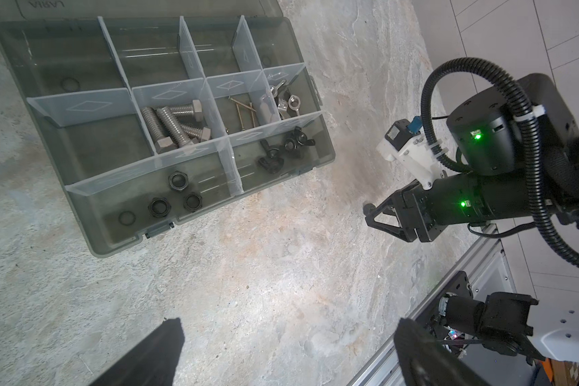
| gripper advance to level with the grey-green organizer case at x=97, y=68 | 226 millimeters |
| the lid vs the hex nut at x=179, y=181 nearest fingers | The hex nut |
| Wrist image vertical direction from the gripper's centerline for the grey-green organizer case | Up |
| lateral gap from the gripper to the grey-green organizer case | 207 millimeters to the left |
